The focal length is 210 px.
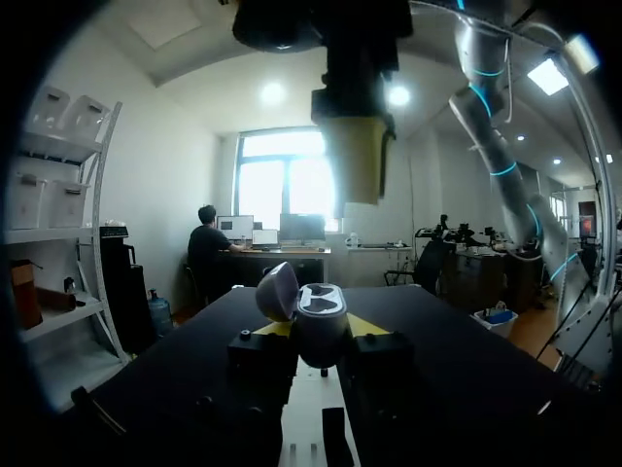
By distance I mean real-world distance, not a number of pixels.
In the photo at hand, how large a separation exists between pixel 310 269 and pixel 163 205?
1.818 meters

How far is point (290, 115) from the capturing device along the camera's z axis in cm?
251.1

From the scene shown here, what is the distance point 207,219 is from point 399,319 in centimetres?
201.6

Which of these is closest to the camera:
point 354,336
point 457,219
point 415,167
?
point 354,336

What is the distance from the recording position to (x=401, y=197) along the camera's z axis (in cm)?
281.2

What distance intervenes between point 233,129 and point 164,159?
1380 mm

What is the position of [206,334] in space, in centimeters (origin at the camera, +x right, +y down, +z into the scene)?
(-23.2, 19.6, 33.6)

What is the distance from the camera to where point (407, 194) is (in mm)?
2806

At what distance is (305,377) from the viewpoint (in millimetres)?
233

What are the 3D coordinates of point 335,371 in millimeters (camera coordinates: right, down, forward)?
(22, 191, 248)

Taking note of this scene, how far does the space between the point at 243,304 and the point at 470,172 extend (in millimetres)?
3246

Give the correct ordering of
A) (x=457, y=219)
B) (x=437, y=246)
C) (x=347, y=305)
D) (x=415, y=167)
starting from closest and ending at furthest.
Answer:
(x=347, y=305)
(x=437, y=246)
(x=457, y=219)
(x=415, y=167)

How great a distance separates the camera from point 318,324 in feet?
0.293

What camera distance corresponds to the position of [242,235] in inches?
98.20

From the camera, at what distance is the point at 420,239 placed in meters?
2.331

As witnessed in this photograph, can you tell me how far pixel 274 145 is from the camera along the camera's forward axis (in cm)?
291.1

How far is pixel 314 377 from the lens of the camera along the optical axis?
235 millimetres

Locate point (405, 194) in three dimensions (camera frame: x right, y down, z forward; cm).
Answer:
(126.8, -65.2, 280.7)

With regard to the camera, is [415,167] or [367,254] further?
[415,167]

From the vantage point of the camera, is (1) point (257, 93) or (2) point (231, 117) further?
(2) point (231, 117)

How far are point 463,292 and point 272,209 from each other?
263.7cm

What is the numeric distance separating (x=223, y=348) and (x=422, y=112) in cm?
318.6

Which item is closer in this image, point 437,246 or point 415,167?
point 437,246
